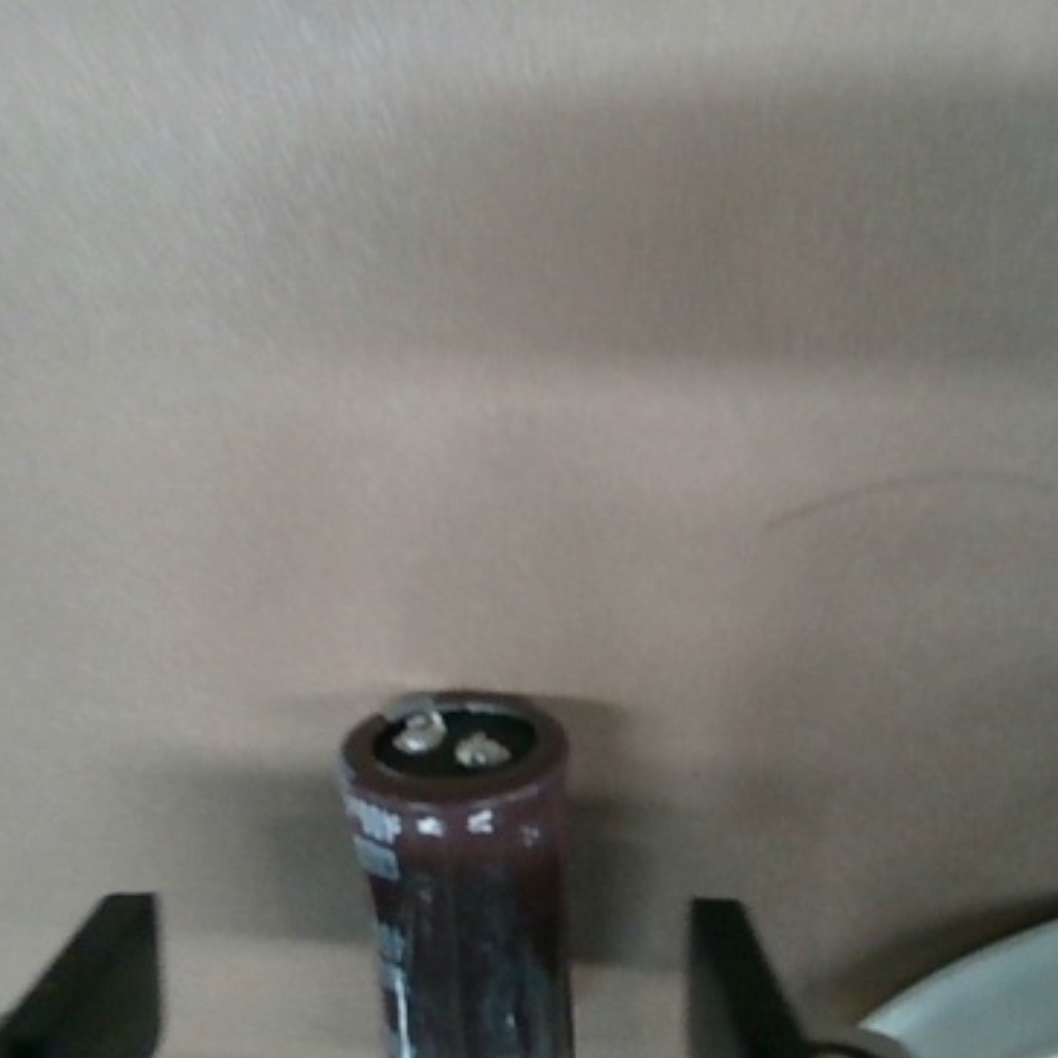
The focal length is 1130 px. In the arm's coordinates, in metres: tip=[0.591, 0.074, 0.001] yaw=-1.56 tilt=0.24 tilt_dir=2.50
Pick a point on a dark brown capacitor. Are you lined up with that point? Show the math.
Dark brown capacitor: pixel (463, 937)
Spot straight below the gripper: (421, 978)
Gap right in the image: about 0.010 m
Gap up in the image: about 0.020 m
Image right, in the arm's axes = (cos(yaw), sin(yaw)) = (cos(-1.56), sin(-1.56)) = (0.011, -1.000)
Image up, in the arm's axes = (-sin(yaw), cos(yaw)) = (1.000, 0.011)
Move = gap right * image right + gap up * image up = 0.010 * (0.011, -1.000) + 0.020 * (1.000, 0.011) = (0.020, -0.010) m
Goal = tip + move = (0.591, 0.074) + (0.020, -0.010) = (0.611, 0.064) m
Distance to move = sqrt(0.020^2 + (-0.010)^2) = 0.022 m
Lined up (within 0.02 m)? 0.022 >= 0.02, so no
